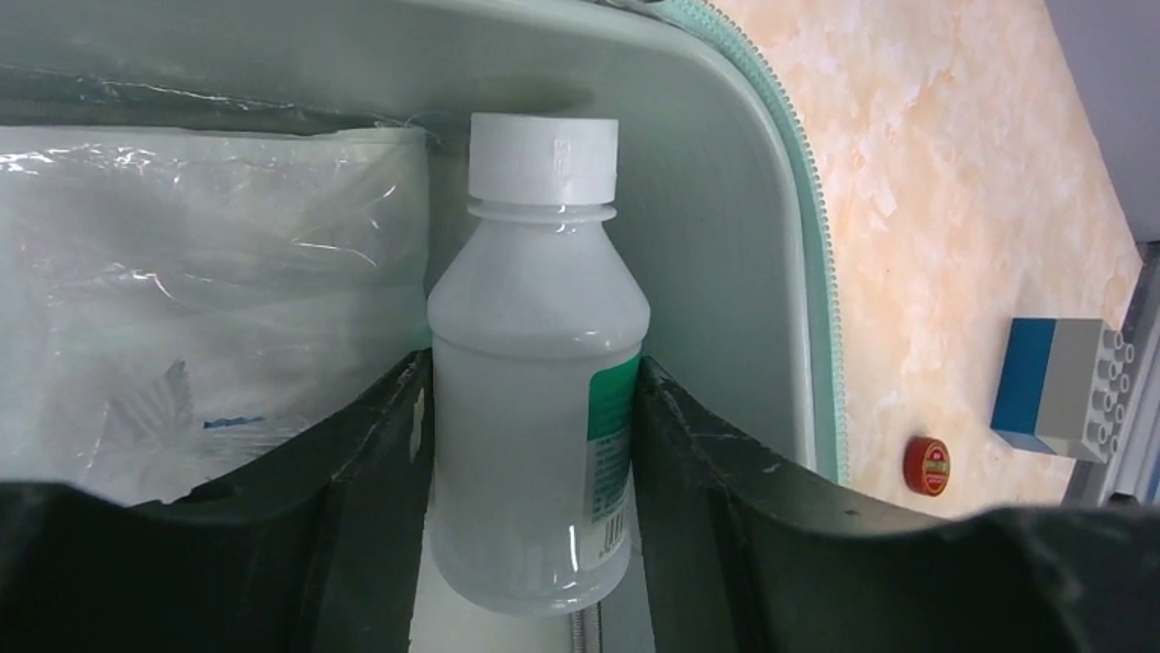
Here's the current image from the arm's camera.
Q1. Sanity check: how long is the white bottle really?
A1. roughly 96 mm

Q2. what is distance of the white bottle to the camera
A2. roughly 115 mm

Q3. will need to grip the white bottle, how wide is it
A3. roughly 38 mm

